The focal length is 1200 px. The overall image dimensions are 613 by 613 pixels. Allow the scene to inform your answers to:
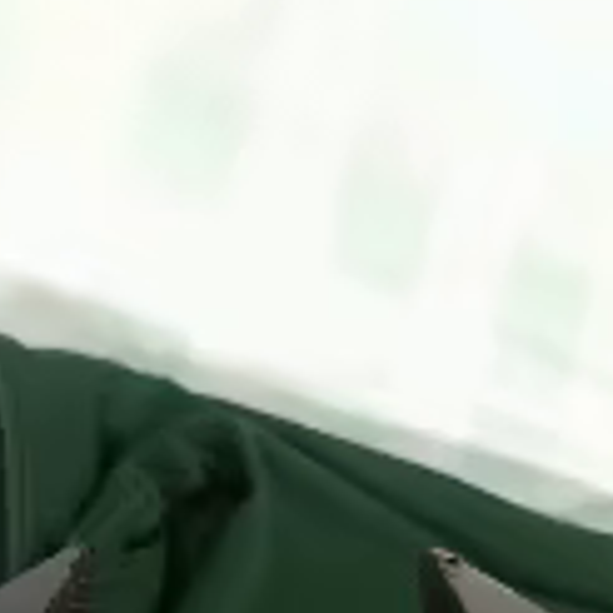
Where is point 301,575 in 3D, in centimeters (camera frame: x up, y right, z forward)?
(-8.8, -0.2, 38.5)

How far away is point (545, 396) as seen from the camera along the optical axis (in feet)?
1.50

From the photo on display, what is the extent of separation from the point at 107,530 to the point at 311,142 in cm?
15.3

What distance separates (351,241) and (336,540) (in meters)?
0.10

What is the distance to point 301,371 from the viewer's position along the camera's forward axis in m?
0.41

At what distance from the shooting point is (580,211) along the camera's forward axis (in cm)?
46.8

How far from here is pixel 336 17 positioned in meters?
0.43

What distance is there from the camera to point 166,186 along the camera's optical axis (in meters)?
0.39

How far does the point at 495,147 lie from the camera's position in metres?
0.45

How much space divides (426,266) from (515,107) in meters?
0.07

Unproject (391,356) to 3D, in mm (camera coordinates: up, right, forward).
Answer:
(-18, 30, 426)

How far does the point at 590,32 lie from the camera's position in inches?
18.65

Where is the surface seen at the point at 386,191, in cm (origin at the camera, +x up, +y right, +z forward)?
(4.0, 2.8, 43.0)

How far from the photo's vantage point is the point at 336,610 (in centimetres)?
39.2

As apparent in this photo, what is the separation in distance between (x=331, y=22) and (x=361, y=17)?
1.2 cm

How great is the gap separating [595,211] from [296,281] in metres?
0.13

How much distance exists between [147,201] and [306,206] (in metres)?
0.06

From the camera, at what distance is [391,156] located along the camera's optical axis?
17.02 inches
